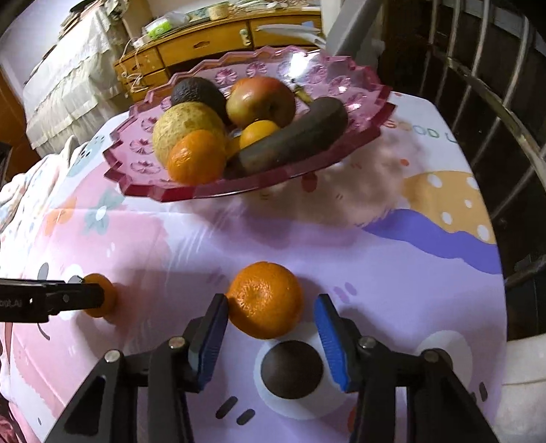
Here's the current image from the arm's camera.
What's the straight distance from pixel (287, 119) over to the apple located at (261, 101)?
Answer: approx. 0.030m
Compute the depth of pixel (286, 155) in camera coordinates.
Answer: approx. 0.138m
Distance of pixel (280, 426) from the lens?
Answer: approx. 0.098m
